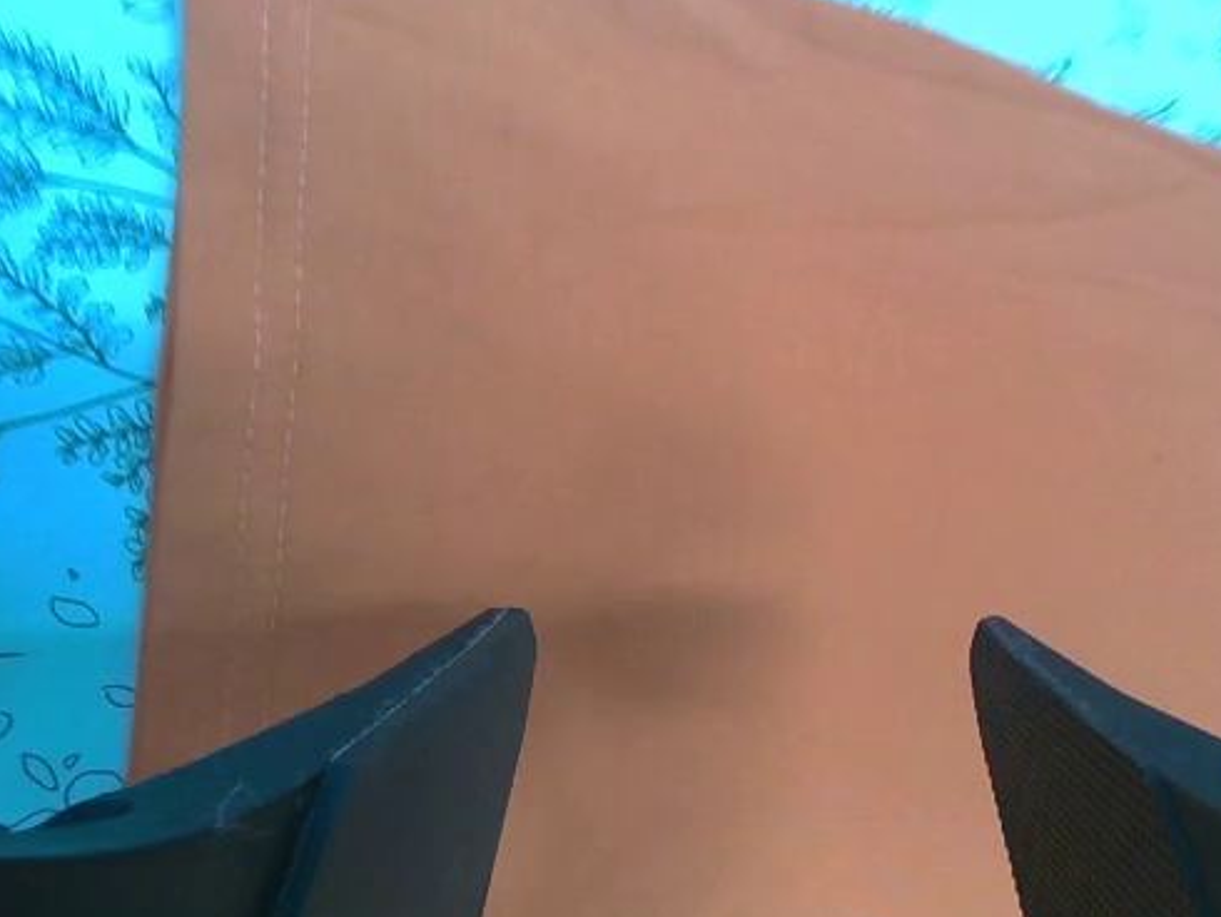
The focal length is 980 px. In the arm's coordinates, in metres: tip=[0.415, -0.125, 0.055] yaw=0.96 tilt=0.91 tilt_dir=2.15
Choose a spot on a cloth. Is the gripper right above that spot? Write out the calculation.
Cloth: pixel (664, 302)
Where the gripper would land: (654, 601)
Gap right in the picture ≈ 0.002 m
Gap up in the picture ≈ 0.056 m
Picture right, in the arm's axes = (cos(yaw), sin(yaw)) = (cos(0.96), sin(0.96)) = (0.574, 0.819)
Picture up, in the arm's axes = (-sin(yaw), cos(yaw)) = (-0.819, 0.574)
Move = gap right · picture right + gap up · picture up = 0.002 · (0.574, 0.819) + 0.056 · (-0.819, 0.574) = (-0.045, 0.034) m
Target = tip + move = (0.415, -0.125) + (-0.045, 0.034) = (0.370, -0.091) m
Length of the move = √((-0.045)² + 0.034²) = 0.056 m
Lined up (within 0.02 m)? 0.056 ≥ 0.02, so no
